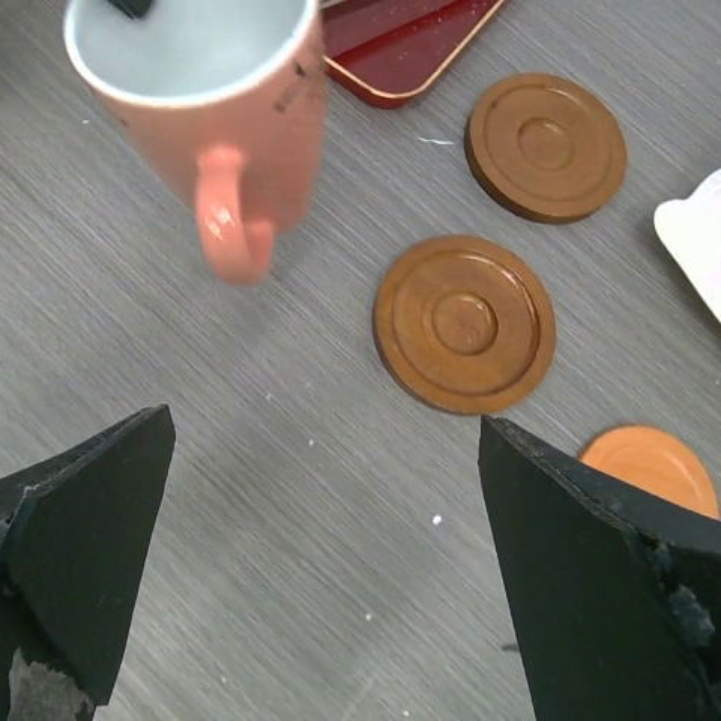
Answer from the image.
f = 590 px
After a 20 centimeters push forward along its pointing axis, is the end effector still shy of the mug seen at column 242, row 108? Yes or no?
No
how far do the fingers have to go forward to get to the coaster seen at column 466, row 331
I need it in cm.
15.3
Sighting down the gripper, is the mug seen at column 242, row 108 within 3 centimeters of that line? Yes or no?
No
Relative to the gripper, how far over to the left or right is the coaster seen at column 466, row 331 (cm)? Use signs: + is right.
8.0
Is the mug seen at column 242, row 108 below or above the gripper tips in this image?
Above
